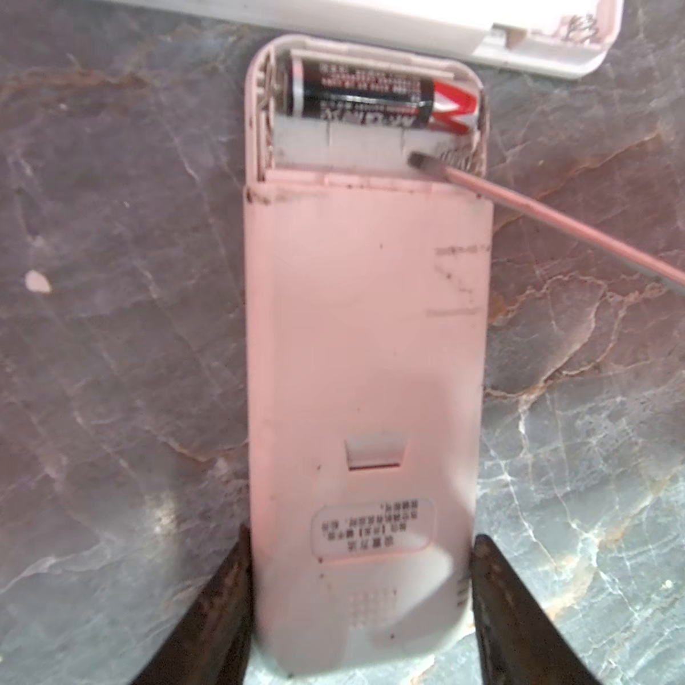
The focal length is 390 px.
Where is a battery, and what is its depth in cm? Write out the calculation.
Position in the image: (333, 91)
Opposite edges: (279, 83), (479, 113)
Span in the image = sqrt((479 - 279)**2 + (113 - 83)**2) = 202 px
Physical span ~ 4.3 cm
Distance from the camera = focal length * physical span / span in the image = 390 * 4.3 / 202 = 8.3 cm
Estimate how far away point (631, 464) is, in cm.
12.0
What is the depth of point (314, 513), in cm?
8.1
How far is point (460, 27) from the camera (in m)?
0.08
